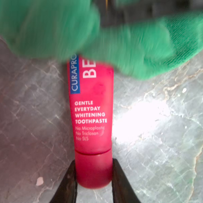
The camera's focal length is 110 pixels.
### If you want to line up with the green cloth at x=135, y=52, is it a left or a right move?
right

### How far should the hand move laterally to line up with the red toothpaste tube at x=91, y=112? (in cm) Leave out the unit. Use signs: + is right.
-0.2

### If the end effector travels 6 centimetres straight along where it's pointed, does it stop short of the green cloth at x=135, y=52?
no

